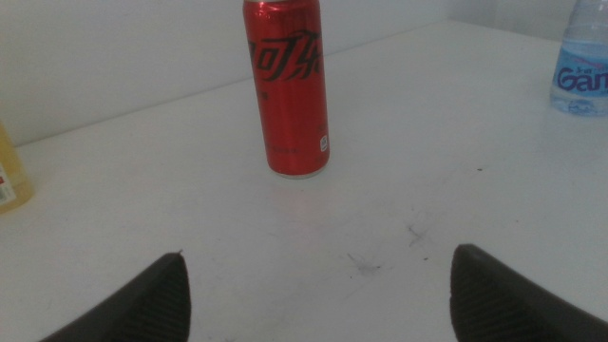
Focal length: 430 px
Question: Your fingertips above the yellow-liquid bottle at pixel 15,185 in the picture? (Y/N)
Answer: N.

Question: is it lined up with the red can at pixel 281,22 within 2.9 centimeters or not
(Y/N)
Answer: N.

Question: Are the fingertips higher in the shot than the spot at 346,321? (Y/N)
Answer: Y.

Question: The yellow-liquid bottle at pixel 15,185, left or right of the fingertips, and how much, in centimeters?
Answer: 25.0 left

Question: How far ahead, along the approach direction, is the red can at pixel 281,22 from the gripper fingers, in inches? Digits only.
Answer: 7.9

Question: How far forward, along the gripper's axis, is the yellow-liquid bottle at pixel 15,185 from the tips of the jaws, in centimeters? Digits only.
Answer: 24.0

